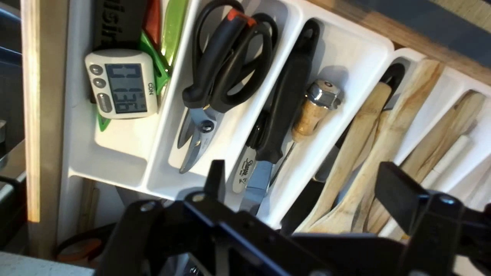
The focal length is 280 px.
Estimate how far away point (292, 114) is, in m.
0.318
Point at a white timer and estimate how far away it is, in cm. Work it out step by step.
Position in the image: (122, 84)
Endpoints: (91, 87), (154, 80)
Size in the image = sqrt((154 - 91)**2 + (87 - 80)**2) = 63 px
Real size ~ 6.3 cm
Distance = focal length * real size / size in the image = 280 * 6.3 / 63 = 28.0 cm
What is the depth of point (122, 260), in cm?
8.2
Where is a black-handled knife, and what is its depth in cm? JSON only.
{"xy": [285, 92], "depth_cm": 30.3}
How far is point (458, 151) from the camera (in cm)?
34.6
